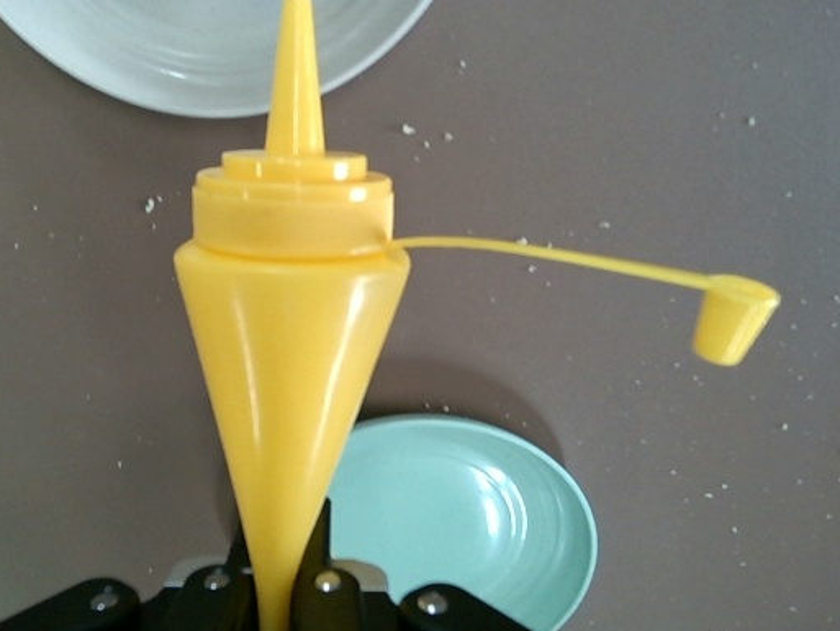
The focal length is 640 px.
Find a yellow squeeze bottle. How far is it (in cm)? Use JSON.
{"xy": [290, 269], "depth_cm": 10.9}
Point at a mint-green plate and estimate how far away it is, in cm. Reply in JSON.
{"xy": [444, 499], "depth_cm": 35.3}
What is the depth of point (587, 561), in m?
0.344
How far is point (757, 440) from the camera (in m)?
0.342
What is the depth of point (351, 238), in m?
0.113
